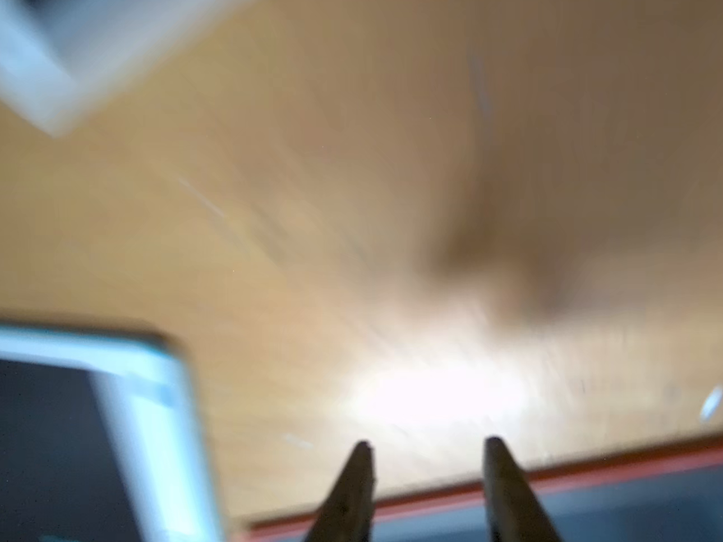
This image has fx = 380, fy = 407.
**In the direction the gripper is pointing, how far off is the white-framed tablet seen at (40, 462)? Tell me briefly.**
Close to 2.0 inches.

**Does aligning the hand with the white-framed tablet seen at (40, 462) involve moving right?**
No

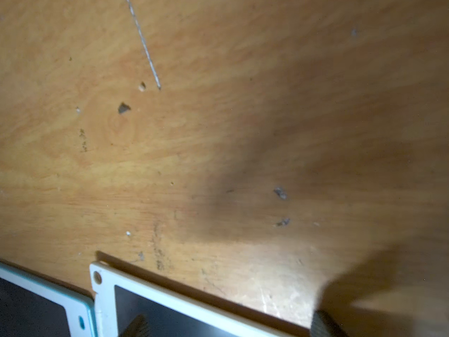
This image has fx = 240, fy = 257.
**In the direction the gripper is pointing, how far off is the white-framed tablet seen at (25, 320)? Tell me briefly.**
Close to 3.0 inches.

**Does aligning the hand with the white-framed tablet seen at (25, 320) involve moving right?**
No

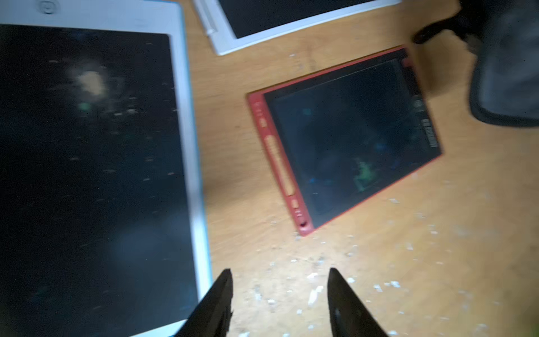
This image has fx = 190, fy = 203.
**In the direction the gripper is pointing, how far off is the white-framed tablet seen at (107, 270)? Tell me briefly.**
Close to 1.4 inches.

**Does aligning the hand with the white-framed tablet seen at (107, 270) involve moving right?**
No

